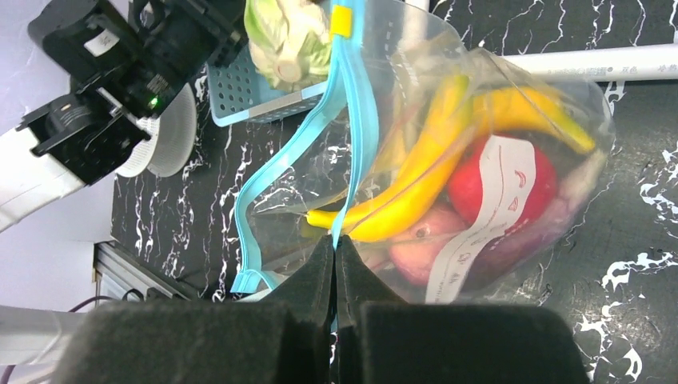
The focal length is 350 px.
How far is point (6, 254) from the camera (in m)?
0.657
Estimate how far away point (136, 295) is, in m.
0.709
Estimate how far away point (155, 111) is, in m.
0.353
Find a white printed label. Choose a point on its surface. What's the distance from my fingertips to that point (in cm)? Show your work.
Where the fingertips would meet: pixel (335, 240), depth ≈ 14.9 cm
White printed label: pixel (105, 42), depth ≈ 29.7 cm
Ahead = object depth - fingertip depth = 29.7 - 14.9 = 14.8 cm
Right of the fingertips ≈ -20.1 cm
Down from the fingertips ≈ -15.2 cm
Straight-line distance = √(ahead² + right² + down²) = √(14.8² + (-20.1)² + (-15.2)²) = 29.2 cm
